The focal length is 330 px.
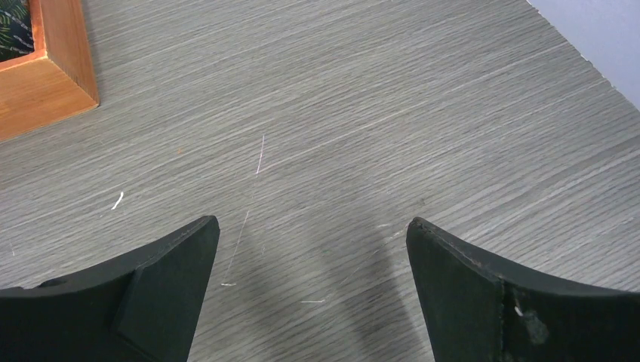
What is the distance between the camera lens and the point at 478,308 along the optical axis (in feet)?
0.280

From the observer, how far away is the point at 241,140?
0.709 ft

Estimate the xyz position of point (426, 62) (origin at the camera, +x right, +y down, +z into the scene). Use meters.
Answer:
(0.080, -0.089, 0.236)

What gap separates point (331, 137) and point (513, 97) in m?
0.129

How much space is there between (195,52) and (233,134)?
0.083 m

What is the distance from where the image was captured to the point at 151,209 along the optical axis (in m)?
0.199

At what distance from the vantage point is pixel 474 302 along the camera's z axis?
0.286 ft

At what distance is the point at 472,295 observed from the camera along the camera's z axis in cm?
8.8

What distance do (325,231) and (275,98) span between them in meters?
0.102

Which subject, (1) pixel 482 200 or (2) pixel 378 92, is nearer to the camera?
(1) pixel 482 200

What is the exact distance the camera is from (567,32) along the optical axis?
0.798ft

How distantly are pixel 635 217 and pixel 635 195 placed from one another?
0.014m

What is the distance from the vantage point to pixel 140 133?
221 mm

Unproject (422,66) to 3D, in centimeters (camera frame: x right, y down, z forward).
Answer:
(7.7, -8.6, 23.5)

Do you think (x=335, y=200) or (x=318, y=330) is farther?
(x=335, y=200)

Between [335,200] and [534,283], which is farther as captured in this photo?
[335,200]

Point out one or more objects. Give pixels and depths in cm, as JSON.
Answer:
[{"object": "orange tray", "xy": [46, 91], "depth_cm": 20.4}]

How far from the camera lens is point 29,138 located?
0.223m
